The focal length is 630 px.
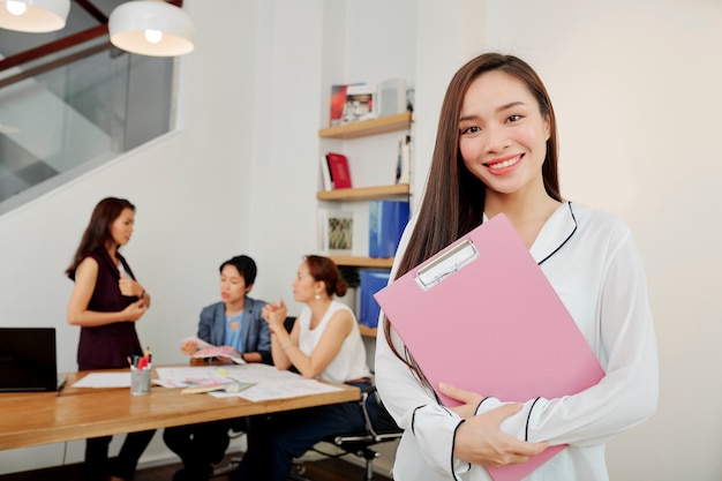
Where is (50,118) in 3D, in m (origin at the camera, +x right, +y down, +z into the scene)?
(-2.15, -0.85, 4.35)

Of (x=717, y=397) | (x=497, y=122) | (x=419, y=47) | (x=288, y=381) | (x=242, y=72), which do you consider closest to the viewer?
(x=497, y=122)

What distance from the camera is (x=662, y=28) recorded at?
272 cm

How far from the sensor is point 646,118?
2758 mm

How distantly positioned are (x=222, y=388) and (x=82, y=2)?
11.2 feet

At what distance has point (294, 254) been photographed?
4695 mm

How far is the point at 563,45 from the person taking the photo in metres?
3.16

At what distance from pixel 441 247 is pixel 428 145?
255 centimetres

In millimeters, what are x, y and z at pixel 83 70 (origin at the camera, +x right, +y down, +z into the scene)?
(-1987, -1215, 4496)

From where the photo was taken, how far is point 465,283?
1.06 meters

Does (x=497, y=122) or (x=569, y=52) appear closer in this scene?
(x=497, y=122)

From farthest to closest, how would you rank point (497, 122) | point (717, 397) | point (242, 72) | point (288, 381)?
1. point (242, 72)
2. point (288, 381)
3. point (717, 397)
4. point (497, 122)

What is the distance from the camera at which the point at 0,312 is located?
12.5ft

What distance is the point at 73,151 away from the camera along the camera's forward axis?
14.3 feet

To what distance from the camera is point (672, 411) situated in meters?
2.60

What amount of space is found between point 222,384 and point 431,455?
189 centimetres

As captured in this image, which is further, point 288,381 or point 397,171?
point 397,171

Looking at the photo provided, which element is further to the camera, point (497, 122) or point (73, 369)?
point (73, 369)

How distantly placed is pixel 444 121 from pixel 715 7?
78.9 inches

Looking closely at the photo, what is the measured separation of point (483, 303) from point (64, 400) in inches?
77.6

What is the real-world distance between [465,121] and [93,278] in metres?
2.77

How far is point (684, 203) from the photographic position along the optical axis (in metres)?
2.60

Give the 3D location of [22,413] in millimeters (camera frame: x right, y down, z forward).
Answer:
(-1169, 598, 2168)
